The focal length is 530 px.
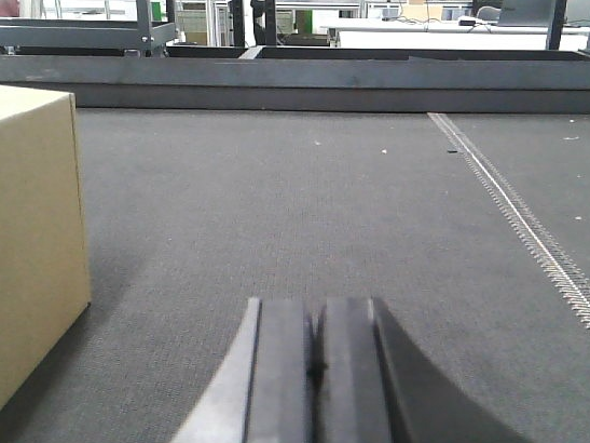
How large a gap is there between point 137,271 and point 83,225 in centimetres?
7.4

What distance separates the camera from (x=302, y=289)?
0.404m

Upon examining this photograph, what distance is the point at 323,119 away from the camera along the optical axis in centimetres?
86.7

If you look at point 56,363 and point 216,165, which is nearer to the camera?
point 56,363

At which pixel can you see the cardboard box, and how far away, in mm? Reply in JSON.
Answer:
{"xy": [18, 260], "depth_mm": 296}

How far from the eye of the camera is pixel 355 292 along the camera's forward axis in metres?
0.403

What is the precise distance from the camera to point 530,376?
32.2 centimetres

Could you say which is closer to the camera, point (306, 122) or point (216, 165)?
point (216, 165)

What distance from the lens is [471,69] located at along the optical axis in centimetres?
87.0

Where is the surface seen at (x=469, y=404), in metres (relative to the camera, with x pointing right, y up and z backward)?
(0.026, -0.027, -0.080)

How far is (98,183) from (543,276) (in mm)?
466

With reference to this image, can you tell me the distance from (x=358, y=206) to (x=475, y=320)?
20.0cm

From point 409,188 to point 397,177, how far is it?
0.034 metres

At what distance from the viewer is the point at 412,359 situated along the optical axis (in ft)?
0.299

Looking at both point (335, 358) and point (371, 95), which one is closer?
point (335, 358)

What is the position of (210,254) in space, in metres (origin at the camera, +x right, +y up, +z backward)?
(-0.071, -0.028, -0.458)

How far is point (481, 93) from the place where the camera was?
88.3 centimetres

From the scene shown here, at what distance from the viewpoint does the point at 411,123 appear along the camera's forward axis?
0.833 meters
